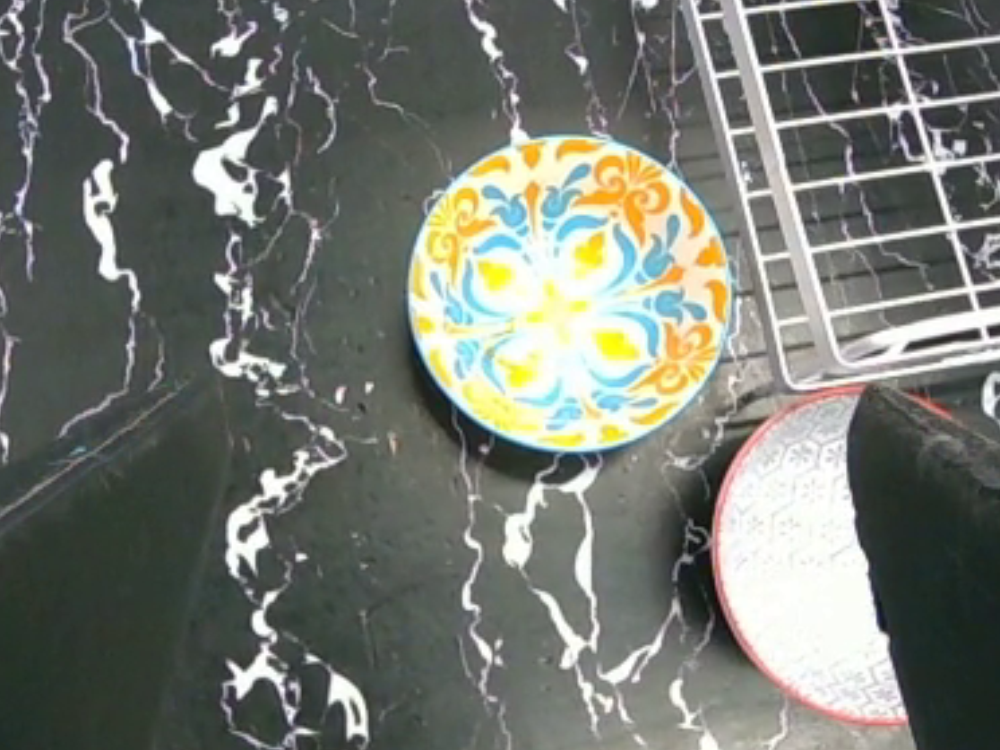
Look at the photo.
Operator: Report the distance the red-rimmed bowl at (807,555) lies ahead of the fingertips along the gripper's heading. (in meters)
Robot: About 0.100 meters
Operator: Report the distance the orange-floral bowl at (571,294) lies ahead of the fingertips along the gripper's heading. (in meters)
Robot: About 0.191 meters
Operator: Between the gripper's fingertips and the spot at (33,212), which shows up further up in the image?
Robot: The spot at (33,212)
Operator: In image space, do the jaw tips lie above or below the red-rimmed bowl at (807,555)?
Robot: Above
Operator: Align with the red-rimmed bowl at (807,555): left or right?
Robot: Right
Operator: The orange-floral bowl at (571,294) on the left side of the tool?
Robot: No
